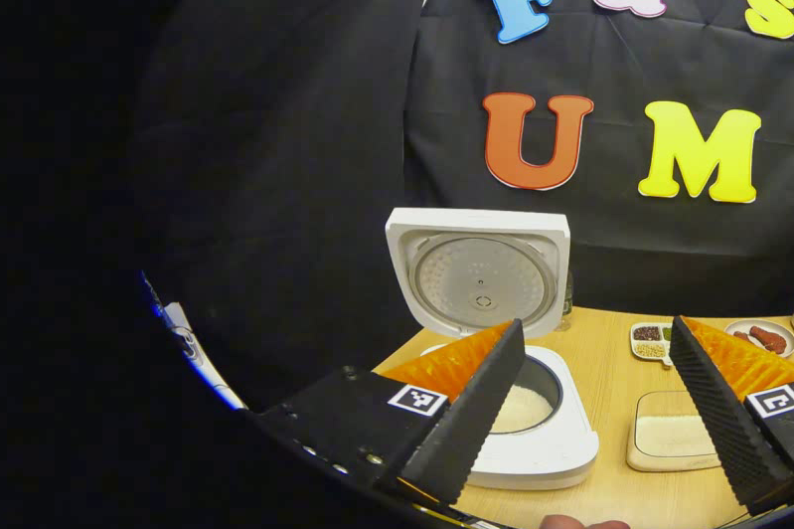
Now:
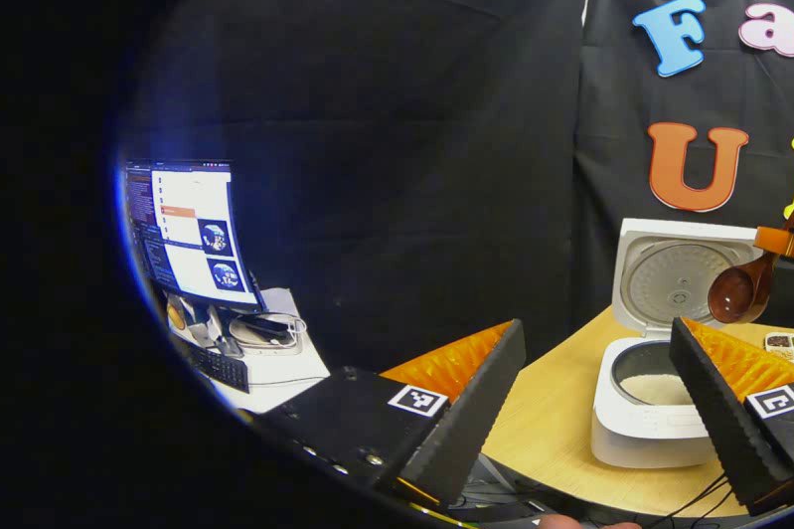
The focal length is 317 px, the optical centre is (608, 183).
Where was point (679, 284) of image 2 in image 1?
[476, 285]
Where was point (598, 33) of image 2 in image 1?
[442, 2]
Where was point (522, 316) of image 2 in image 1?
[378, 317]
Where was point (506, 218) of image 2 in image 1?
[337, 211]
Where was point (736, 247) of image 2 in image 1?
[530, 238]
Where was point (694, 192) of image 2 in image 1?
[533, 168]
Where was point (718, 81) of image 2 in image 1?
[564, 45]
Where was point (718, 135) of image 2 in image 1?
[559, 104]
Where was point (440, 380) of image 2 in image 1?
on the gripper
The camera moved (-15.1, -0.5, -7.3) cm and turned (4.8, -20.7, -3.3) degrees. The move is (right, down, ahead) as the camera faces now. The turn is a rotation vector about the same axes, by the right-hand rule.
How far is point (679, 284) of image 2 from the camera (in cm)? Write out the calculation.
In image 1: (476, 285)
Lens distortion: too large to triangulate
Depth by eye ~ 46.1 cm
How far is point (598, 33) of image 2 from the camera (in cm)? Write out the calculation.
In image 1: (442, 2)
Lens distortion: too large to triangulate
Depth by eye ~ 102.8 cm
